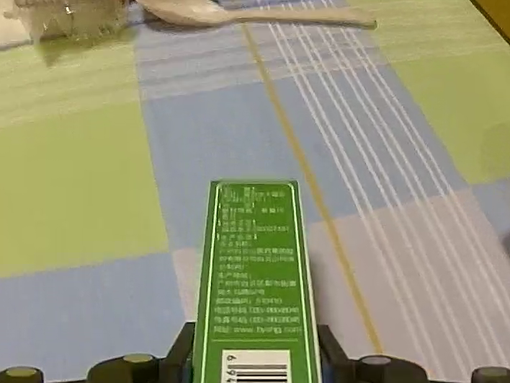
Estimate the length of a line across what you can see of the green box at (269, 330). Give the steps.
Actual size ≈ 2.8 cm
Edge pixels: (195, 332), (317, 330)
Size in the image = sqrt((317 - 195)^2 + (332 - 330)^2) = 122 px
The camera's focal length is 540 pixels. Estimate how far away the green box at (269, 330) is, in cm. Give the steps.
Distance from the camera = focal length * actual size / size in the image = 540 * 2.8 / 122 = 12.4 cm
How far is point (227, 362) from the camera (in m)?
0.115
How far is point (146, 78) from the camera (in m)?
0.295
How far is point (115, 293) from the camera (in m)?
0.216
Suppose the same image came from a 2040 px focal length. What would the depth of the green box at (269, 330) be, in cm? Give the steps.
Distance from the camera = focal length * actual size / size in the image = 2040 * 2.8 / 122 = 46.8 cm
